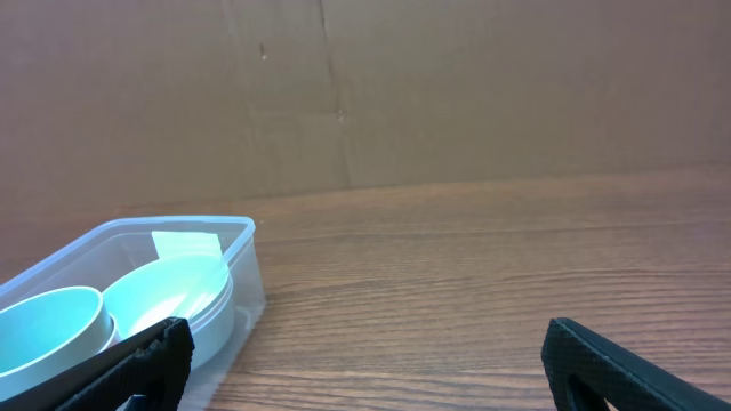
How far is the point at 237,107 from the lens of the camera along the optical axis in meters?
0.60

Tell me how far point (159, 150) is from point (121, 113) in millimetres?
82

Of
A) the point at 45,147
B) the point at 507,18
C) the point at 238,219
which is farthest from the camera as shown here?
the point at 45,147

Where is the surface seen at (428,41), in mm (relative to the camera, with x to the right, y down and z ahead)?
(94, -231, 524)

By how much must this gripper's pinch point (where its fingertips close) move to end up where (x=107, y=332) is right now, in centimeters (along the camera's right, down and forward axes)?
(-15.2, 4.2, 12.5)

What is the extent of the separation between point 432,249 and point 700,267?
26.6 cm

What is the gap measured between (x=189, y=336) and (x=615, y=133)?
0.64m

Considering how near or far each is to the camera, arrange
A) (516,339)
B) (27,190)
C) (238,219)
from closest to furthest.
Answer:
(516,339)
(238,219)
(27,190)

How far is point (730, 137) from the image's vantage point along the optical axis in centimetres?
53.9

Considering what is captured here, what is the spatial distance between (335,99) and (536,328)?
1.369 feet

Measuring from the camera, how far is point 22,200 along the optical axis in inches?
28.60

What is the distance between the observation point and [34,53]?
588 mm

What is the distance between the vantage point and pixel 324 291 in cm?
40.5

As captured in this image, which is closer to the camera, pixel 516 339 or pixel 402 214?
pixel 516 339

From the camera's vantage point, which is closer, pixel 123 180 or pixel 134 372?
pixel 134 372

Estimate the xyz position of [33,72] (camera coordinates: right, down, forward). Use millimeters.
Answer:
(-539, -216, 603)

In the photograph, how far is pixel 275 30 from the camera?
538 millimetres

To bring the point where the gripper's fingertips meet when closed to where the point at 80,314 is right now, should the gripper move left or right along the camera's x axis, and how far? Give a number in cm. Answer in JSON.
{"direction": "left", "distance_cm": 18.9}

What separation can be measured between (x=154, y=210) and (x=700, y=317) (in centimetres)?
75.8

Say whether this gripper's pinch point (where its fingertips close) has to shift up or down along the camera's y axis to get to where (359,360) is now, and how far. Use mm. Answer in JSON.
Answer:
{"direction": "down", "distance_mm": 99}

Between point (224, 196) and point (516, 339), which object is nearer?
point (516, 339)

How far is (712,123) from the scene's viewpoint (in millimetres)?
533

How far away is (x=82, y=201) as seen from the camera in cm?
71.2

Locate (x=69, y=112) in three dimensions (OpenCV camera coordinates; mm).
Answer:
(-503, -157, 630)

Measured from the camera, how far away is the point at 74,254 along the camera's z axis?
35.2 centimetres

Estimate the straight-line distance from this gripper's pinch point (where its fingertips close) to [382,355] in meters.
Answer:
0.24

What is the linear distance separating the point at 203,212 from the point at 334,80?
0.31 m
